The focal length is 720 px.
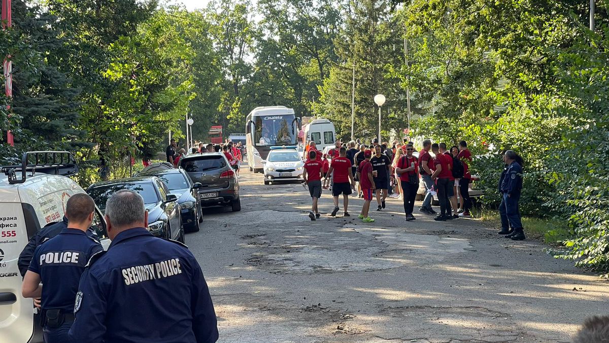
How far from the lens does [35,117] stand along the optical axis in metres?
15.5

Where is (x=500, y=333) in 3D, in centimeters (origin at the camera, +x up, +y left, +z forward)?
(-156, -189, 693)

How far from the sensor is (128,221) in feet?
11.3

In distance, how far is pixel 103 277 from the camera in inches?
129

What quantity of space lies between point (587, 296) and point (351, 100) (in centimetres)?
5741

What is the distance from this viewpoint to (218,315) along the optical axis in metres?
8.12

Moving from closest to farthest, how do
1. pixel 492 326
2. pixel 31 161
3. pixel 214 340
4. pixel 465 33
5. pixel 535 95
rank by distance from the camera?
pixel 214 340
pixel 492 326
pixel 31 161
pixel 535 95
pixel 465 33

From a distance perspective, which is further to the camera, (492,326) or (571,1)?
(571,1)

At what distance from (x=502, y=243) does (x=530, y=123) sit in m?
4.22

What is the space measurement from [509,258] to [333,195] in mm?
6967

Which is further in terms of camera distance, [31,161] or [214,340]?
[31,161]

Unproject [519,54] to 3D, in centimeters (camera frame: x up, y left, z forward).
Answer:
(333, -613, 2045)

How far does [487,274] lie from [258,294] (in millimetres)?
3315

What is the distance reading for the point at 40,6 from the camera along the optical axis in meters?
18.3

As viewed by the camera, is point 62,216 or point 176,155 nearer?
point 62,216

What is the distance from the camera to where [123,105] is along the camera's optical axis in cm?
2212

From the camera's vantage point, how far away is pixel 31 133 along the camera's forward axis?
13227mm

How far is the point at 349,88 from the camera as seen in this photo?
64.9m

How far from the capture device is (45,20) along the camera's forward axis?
15773 millimetres

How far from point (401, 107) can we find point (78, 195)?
59355mm

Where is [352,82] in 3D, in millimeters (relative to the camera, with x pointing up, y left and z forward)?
(7793, -4253, 62938)

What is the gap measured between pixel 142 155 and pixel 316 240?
17691 mm

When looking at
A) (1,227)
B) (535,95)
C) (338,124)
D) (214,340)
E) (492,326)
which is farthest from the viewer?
(338,124)
